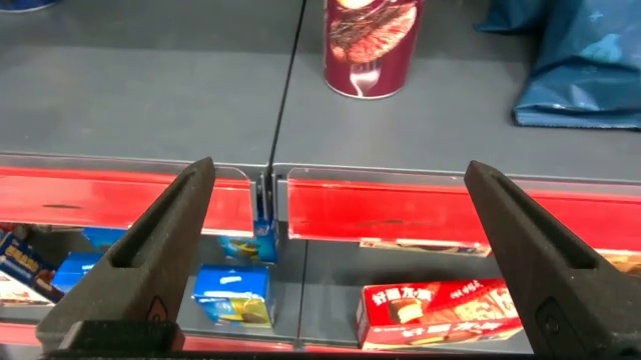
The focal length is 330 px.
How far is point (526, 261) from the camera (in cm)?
8.7
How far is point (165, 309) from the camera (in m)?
0.082
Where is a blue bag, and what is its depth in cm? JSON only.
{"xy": [580, 60], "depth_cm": 22.5}
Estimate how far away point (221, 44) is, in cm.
31.3
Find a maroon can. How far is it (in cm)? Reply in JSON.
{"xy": [371, 45], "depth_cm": 23.0}
